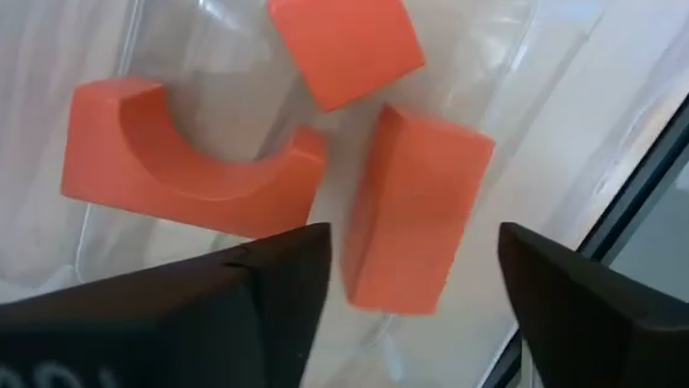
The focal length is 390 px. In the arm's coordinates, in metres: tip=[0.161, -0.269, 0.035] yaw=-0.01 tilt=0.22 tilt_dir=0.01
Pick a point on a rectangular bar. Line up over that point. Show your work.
Rectangular bar: pixel (415, 209)
Spot straight below the gripper: (406, 224)
Gap right in the picture ≈ 0.003 m
Gap up in the picture ≈ 0.005 m
Picture right, in the arm's axes = (cos(yaw), sin(yaw)) = (cos(-0.01), sin(-0.01)) = (1.000, -0.010)
Picture up, in the arm's axes = (-sin(yaw), cos(yaw)) = (0.010, 1.000)
Move = gap right · picture right + gap up · picture up = 0.003 · (1.000, -0.010) + 0.005 · (0.010, 1.000) = (0.003, 0.005) m
Target = tip + move = (0.161, -0.269) + (0.003, 0.005) = (0.164, -0.264) m
Length of the move = √(0.003² + 0.005²) = 0.006 m
Lined up to begin with (within 0.02 m)? 0.006 < 0.02, so yes
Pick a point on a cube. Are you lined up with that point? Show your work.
Cube: pixel (346, 30)
Spot straight below the gripper: (406, 224)
Gap right in the picture ≈ -0.017 m
Gap up in the picture ≈ 0.055 m
Picture right, in the arm's axes = (cos(yaw), sin(yaw)) = (cos(-0.01), sin(-0.01)) = (1.000, -0.010)
Picture up, in the arm's axes = (-sin(yaw), cos(yaw)) = (0.010, 1.000)
Move = gap right · picture right + gap up · picture up = -0.017 · (1.000, -0.010) + 0.055 · (0.010, 1.000) = (-0.016, 0.055) m
Target = tip + move = (0.161, -0.269) + (-0.016, 0.055) = (0.145, -0.214) m
Length of the move = √((-0.016)² + 0.055²) = 0.057 m
Lined up (within 0.02 m)? 0.057 ≥ 0.02, so no
